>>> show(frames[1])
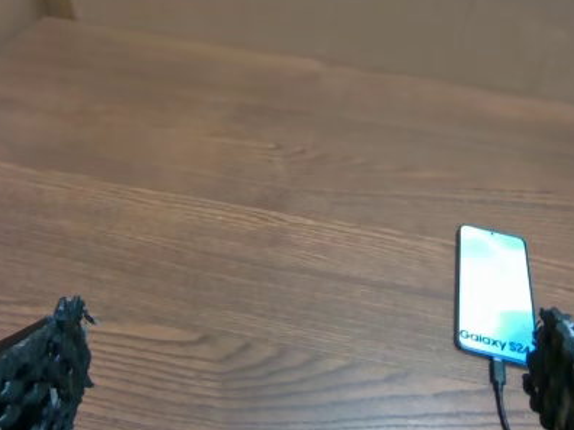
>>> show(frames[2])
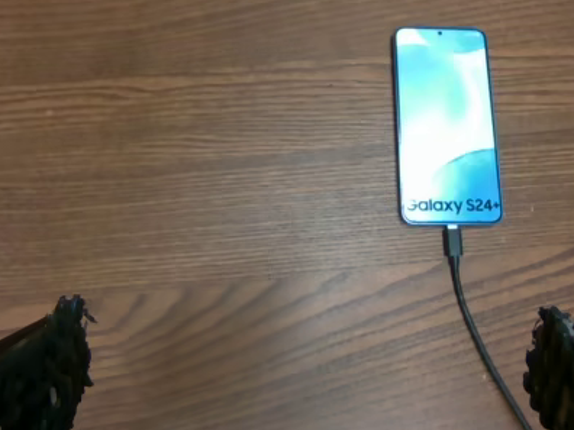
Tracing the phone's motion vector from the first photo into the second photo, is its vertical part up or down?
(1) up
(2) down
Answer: (1)
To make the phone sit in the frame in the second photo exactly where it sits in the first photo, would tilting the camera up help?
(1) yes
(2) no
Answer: (1)
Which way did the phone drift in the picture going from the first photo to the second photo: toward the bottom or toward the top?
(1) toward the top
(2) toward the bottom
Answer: (1)
